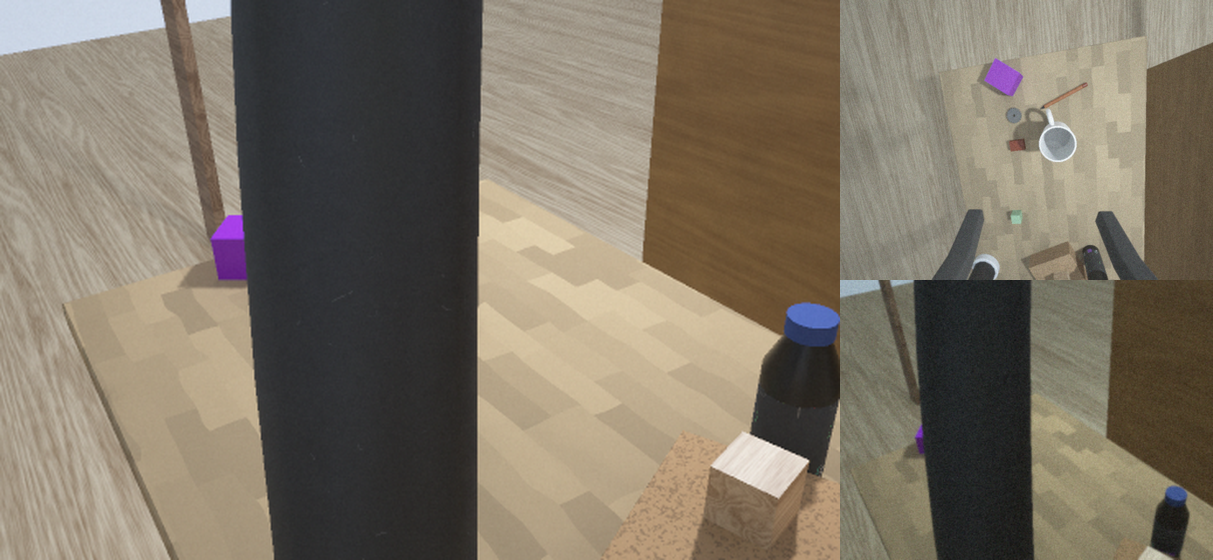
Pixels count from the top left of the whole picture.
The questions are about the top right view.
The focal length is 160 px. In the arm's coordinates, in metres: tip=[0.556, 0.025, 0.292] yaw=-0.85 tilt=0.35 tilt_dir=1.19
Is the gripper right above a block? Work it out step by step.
Block: pixel (1017, 145)
Where the gripper would land: (1050, 133)
Offset right in the picture: about -0.086 m
Offset up in the picture: about -0.035 m
Picture right, in the arm's axes = (cos(yaw), sin(yaw)) = (cos(-0.85), sin(-0.85)) = (0.660, -0.751)
Picture up, in the arm's axes = (-sin(yaw), cos(yaw)) = (0.751, 0.660)
Move = offset right * picture right + offset up * picture up = -0.086 * (0.660, -0.751) + (-0.035) * (0.751, 0.660) = (-0.083, 0.041) m
Goal = tip + move = (0.556, 0.025) + (-0.083, 0.041) = (0.473, 0.066) m
Distance to move = sqrt((-0.083)^2 + 0.041^2) = 0.093 m
Lined up (within 0.02 m)? 0.093 >= 0.02, so no
